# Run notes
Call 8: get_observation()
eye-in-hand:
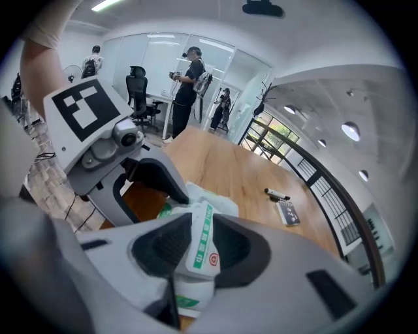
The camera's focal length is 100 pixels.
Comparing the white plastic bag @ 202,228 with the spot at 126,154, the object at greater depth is the white plastic bag @ 202,228.
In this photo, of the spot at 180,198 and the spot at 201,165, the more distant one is the spot at 201,165.
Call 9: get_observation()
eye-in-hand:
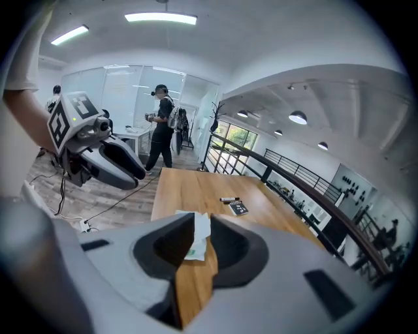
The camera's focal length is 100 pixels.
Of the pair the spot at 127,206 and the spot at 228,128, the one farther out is the spot at 228,128.
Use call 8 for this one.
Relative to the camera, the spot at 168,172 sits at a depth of 5.5 in.
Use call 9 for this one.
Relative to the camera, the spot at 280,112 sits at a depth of 152.4 in.
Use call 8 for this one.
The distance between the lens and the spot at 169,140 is 73.7 in.
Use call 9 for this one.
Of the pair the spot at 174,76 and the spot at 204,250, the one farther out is the spot at 174,76.
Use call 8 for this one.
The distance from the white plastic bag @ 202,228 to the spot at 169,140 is 77.3 in.
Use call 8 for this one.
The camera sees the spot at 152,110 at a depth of 62.5 in.
